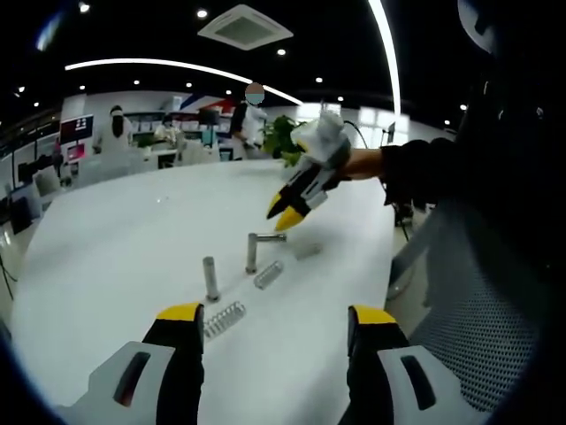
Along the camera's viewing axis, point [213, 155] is 295 cm out.
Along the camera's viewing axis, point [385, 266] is 30 cm out.
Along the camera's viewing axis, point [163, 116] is 330 cm out.
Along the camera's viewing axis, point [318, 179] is 28 cm out.
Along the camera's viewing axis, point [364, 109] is 371 cm out.
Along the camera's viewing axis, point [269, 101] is 481 cm out.
